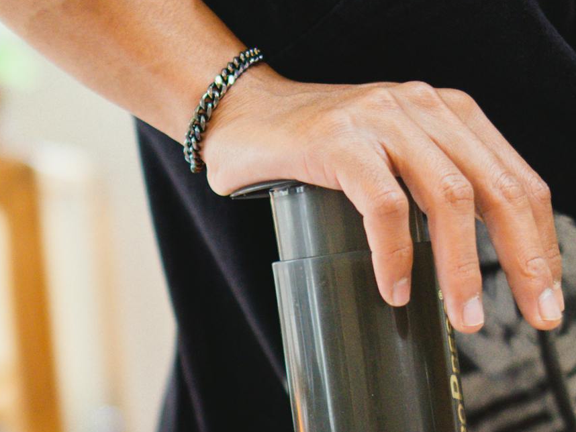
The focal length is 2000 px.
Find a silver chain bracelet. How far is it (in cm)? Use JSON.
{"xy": [213, 101], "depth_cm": 86.8}
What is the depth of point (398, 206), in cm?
77.0
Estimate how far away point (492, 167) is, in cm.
79.9
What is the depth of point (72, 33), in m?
0.897
